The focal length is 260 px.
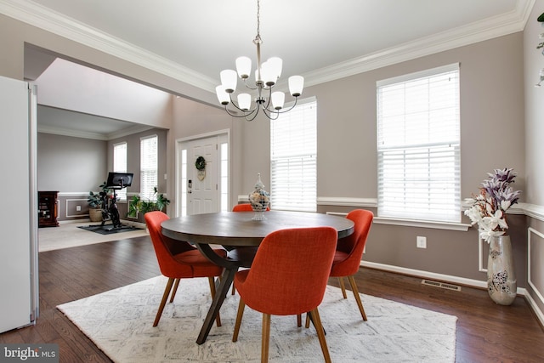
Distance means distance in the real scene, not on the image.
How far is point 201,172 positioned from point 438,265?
4.22 metres

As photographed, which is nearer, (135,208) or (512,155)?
(512,155)

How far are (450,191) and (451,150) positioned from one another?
445 mm

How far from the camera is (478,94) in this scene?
8.45ft

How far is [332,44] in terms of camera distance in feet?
9.66

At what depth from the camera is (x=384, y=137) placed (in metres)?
3.15

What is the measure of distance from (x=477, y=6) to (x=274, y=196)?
124 inches

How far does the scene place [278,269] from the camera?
1.23 metres

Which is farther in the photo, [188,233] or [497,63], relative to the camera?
[497,63]

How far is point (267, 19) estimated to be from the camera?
249cm

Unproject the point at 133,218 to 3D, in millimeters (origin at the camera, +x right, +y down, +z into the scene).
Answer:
(-3528, 934, 6551)

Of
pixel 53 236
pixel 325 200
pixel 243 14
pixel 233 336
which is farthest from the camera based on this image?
pixel 53 236

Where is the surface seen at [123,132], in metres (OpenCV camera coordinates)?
(-4.27, -1.42, 7.38)

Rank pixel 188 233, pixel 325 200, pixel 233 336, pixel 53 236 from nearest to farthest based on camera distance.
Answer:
1. pixel 188 233
2. pixel 233 336
3. pixel 325 200
4. pixel 53 236

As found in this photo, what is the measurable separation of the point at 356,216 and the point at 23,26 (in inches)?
132

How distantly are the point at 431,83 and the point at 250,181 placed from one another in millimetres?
2856

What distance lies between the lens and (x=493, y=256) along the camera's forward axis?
227 cm

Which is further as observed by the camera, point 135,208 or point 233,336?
point 135,208

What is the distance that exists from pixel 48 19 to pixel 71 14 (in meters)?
0.20

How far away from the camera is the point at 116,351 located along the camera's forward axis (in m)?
1.60

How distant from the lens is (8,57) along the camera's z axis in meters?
2.15

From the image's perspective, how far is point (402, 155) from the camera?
3.03 meters

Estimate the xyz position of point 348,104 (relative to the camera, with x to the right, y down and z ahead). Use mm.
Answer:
(1002, -1019, 3379)
